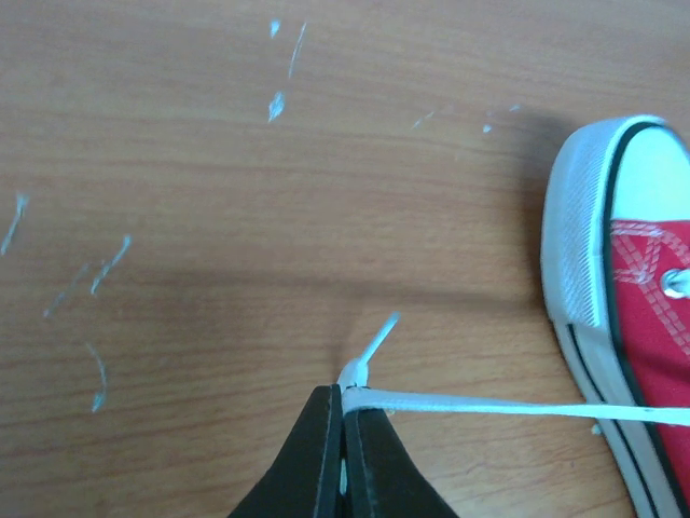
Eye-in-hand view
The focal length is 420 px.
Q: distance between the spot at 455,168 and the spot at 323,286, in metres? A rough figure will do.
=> Estimated: 0.08 metres.
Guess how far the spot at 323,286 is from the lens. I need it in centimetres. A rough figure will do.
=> That's 15 centimetres.
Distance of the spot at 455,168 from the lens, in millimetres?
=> Approximately 188 millimetres.
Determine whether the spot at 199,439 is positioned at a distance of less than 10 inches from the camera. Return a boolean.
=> True
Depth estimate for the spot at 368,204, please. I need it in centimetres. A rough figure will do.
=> I'd estimate 17 centimetres.
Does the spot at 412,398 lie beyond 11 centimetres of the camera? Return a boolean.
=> True
